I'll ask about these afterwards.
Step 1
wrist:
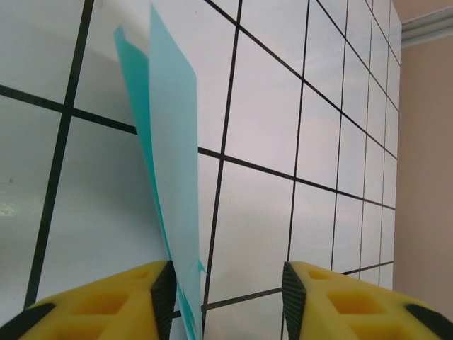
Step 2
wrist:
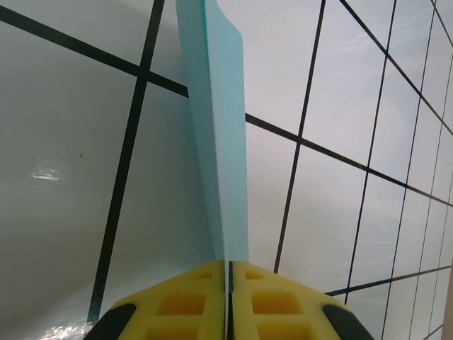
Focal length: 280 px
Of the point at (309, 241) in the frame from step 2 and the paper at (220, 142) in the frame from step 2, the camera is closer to the paper at (220, 142) in the frame from step 2.
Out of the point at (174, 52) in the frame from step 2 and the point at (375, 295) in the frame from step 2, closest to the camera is the point at (174, 52) in the frame from step 2.
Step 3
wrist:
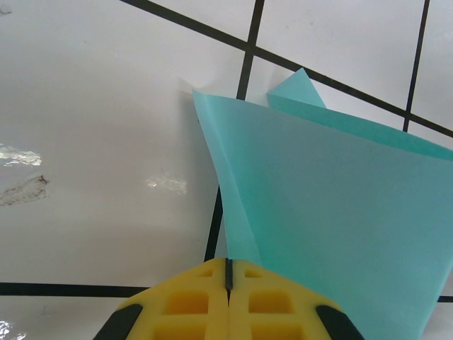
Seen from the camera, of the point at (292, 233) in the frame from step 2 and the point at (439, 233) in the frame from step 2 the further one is the point at (439, 233) in the frame from step 2.
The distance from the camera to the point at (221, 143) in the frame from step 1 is 194 millimeters.
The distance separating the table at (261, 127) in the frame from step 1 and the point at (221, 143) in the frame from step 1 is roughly 50 millimeters.
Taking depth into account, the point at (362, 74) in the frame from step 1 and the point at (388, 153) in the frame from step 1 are 179 millimeters apart.
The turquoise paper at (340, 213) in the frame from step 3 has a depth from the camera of 130 millimeters.
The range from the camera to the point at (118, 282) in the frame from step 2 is 103 millimeters.
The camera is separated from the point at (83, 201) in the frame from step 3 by 92 millimeters.
